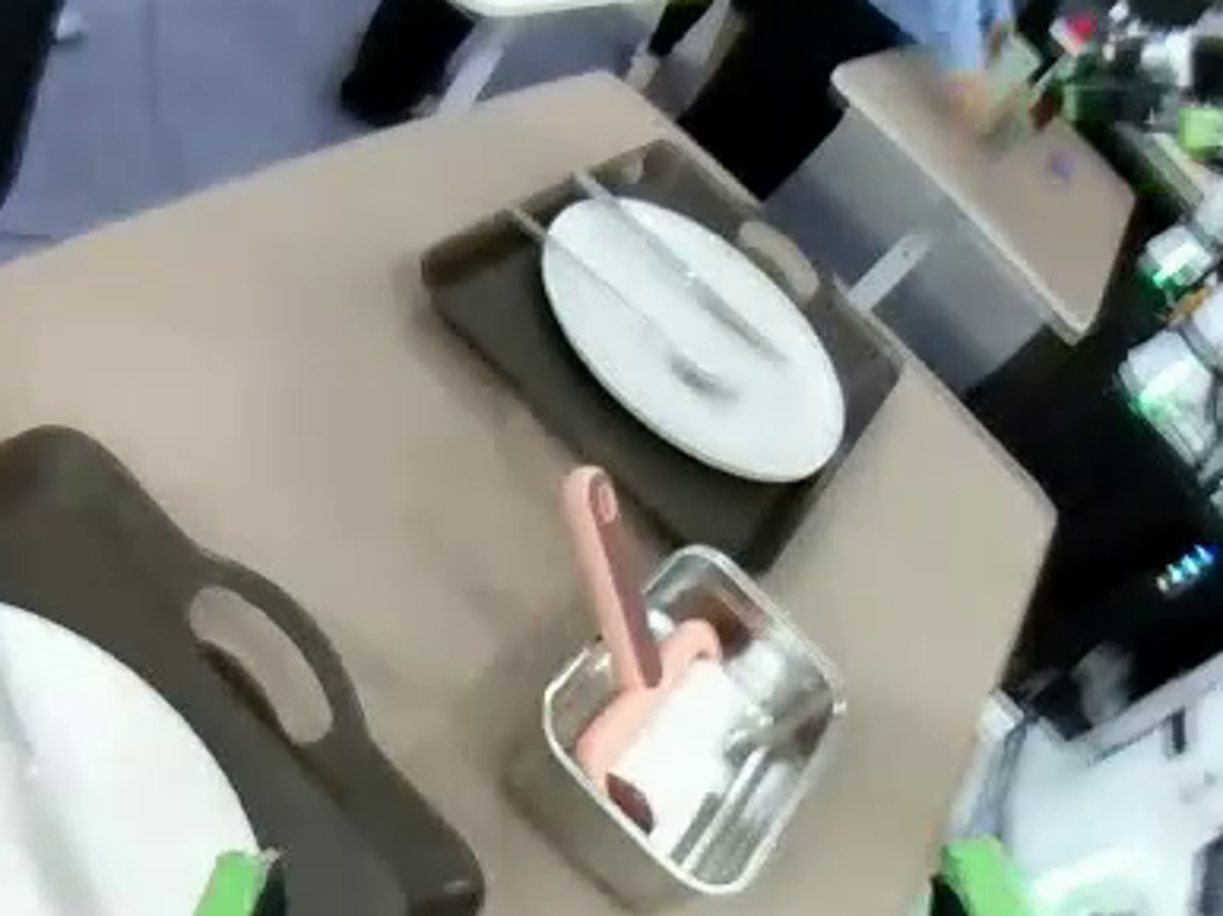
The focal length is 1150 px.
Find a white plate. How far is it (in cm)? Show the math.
Pixel: (774, 429)
Opposite edges: (565, 210), (823, 468)
Size in pixels = sqrt((823 - 565)^2 + (468 - 210)^2) = 365 px
Actual size ≈ 25.7 cm
Distance from the camera = focal length * actual size / size in pixels = 1150 * 25.7 / 365 = 81.0 cm
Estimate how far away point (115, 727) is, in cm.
42.3
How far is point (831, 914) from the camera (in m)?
0.60
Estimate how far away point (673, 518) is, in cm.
70.0
